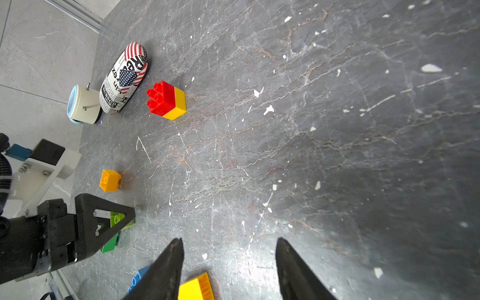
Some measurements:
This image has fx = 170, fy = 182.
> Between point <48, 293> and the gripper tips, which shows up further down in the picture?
Point <48, 293>
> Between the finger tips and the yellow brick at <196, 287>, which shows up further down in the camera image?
The yellow brick at <196, 287>
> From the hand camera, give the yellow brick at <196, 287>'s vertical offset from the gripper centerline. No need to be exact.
Down 4 inches
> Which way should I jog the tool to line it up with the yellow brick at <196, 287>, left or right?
Left
